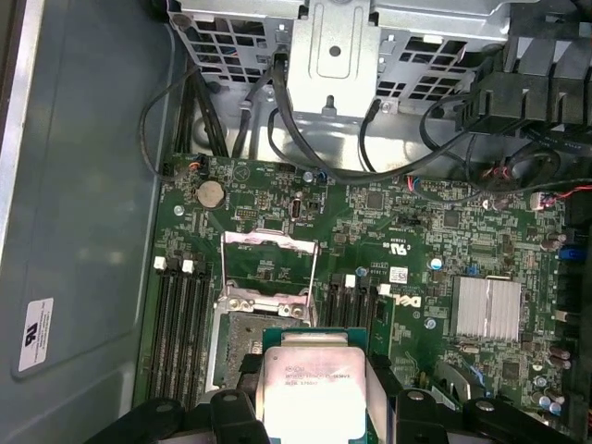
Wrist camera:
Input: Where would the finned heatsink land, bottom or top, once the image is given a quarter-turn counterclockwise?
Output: top
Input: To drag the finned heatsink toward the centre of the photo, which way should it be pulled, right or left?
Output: left
